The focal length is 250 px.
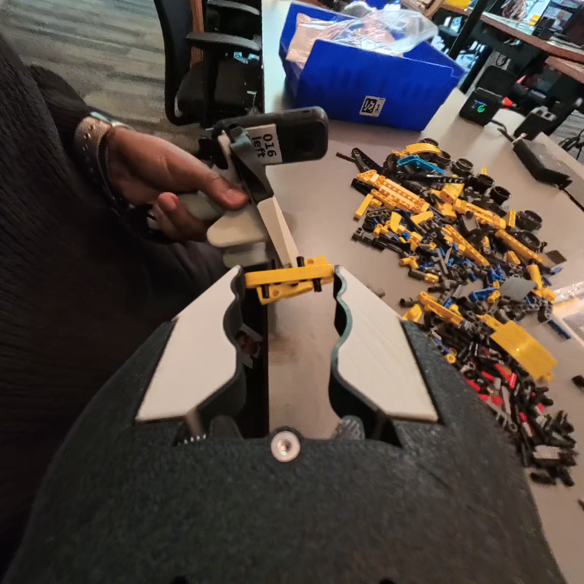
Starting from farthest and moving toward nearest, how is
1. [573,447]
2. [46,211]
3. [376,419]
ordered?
[573,447], [46,211], [376,419]

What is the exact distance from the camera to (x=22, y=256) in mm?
139

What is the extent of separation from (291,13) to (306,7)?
0.092 feet

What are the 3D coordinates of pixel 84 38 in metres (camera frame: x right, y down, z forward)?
(-1.806, -2.206, 2.135)

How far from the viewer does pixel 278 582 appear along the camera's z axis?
0.04 metres

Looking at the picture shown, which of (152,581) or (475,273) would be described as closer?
(152,581)

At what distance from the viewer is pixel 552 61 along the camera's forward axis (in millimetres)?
1550

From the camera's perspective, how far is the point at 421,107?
46.2 cm

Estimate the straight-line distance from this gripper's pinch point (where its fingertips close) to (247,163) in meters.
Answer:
0.09

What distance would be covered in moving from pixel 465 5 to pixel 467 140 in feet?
13.95

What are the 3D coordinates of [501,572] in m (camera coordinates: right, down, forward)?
(0.032, 0.043, 0.037)

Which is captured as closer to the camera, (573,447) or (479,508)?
(479,508)

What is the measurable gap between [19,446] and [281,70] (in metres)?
0.72

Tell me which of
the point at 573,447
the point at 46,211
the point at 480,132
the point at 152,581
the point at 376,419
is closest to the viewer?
the point at 152,581

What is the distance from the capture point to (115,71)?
1922 mm

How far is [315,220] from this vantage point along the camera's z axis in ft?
0.96

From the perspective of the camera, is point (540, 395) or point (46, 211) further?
point (540, 395)

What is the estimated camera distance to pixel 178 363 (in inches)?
2.97

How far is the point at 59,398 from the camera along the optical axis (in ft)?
0.47

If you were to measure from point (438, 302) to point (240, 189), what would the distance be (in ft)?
0.73

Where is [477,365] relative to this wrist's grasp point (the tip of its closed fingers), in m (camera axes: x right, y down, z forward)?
(0.169, 0.081, 0.071)

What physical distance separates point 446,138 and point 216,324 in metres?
0.65

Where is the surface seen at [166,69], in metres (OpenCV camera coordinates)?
(-0.450, -0.799, 0.881)

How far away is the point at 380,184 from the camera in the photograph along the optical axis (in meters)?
0.35

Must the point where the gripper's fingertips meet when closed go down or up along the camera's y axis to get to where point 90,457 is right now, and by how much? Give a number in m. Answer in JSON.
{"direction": "down", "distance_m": 0.051}

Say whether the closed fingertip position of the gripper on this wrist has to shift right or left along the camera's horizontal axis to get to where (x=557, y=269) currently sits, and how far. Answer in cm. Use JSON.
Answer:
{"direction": "right", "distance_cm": 35.4}
